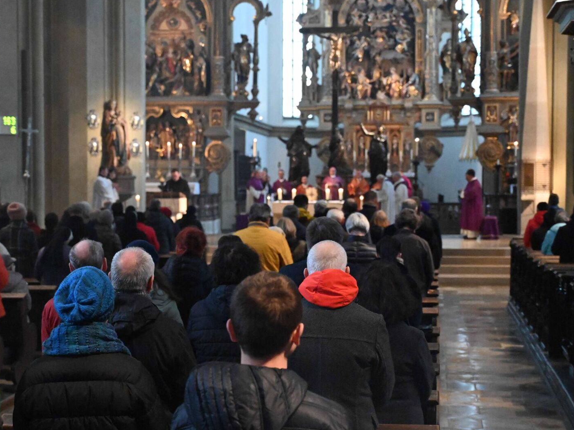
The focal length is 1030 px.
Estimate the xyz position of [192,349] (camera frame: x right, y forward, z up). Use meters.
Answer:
(-0.40, 4.35, -0.57)

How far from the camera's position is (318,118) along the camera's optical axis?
3808 centimetres

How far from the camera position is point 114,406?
352 cm

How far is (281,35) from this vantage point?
42155 millimetres

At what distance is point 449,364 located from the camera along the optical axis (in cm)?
1013

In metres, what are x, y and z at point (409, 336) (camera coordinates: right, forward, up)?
(0.57, 4.80, -0.56)

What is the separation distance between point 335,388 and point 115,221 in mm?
8686

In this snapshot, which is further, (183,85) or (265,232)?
(183,85)

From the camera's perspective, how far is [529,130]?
1866 cm

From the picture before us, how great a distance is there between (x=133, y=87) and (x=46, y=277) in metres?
13.7

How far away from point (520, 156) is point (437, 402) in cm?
1422

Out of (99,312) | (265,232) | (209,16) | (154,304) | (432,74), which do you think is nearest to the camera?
(99,312)

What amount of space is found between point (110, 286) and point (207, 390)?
139 cm

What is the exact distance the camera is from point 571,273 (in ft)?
29.2

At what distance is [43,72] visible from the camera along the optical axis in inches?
740

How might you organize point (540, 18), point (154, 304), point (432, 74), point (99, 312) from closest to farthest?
point (99, 312), point (154, 304), point (540, 18), point (432, 74)

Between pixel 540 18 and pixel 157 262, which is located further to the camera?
pixel 540 18

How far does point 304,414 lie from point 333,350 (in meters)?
1.37

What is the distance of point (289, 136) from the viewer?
4214 cm

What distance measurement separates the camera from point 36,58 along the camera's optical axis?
53.2 ft

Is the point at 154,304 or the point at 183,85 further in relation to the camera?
the point at 183,85

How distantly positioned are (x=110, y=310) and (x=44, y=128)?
56.1 ft

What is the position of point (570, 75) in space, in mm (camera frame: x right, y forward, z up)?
(4730, 17407, 2337)
